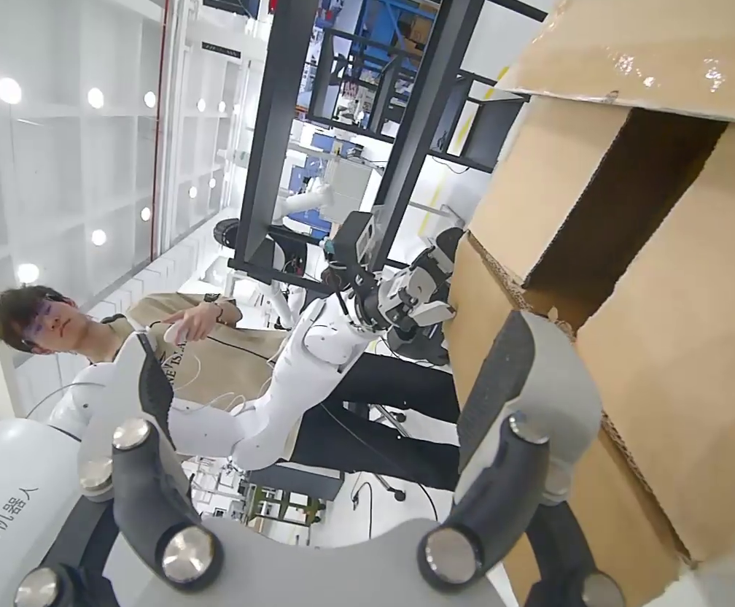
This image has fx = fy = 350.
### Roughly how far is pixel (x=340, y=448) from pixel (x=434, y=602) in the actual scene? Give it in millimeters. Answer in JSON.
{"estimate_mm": 887}

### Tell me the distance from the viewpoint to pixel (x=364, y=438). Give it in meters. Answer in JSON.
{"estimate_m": 0.900}

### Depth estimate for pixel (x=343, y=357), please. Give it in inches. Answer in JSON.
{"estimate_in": 21.6}

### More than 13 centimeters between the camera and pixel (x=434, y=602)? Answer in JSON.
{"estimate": false}

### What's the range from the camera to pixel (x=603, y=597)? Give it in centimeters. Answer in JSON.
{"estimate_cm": 6.6}

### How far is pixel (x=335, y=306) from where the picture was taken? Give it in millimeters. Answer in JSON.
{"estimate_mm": 517}

